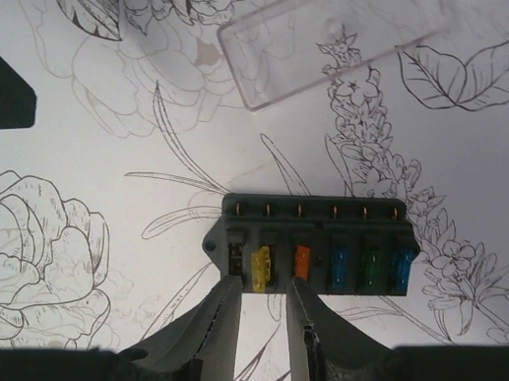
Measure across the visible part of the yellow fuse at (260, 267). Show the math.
Actual span ≈ 2.0 cm
Opposite edges: (260, 248), (260, 292)
Apparent span = 292 - 248 = 44 px
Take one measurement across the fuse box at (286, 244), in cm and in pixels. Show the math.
Actual span ≈ 10.9 cm
Opposite edges: (203, 242), (418, 248)
Apparent span = sqrt((418 - 203)^2 + (248 - 242)^2) = 215 px
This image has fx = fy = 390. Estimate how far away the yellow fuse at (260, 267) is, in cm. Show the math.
Distance from the camera = focal length * actual span / apparent span = 390 * 2.0 / 44 = 17.7 cm
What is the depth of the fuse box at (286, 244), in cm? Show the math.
Distance from the camera = focal length * actual span / apparent span = 390 * 10.9 / 215 = 19.8 cm
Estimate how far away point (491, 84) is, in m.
0.188
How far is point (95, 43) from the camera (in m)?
0.181
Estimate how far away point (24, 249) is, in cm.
20.8
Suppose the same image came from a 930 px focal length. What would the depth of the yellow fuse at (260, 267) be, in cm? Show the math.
Distance from the camera = focal length * actual span / apparent span = 930 * 2.0 / 44 = 42.3 cm
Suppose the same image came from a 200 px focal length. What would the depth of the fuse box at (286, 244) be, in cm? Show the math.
Distance from the camera = focal length * actual span / apparent span = 200 * 10.9 / 215 = 10.1 cm
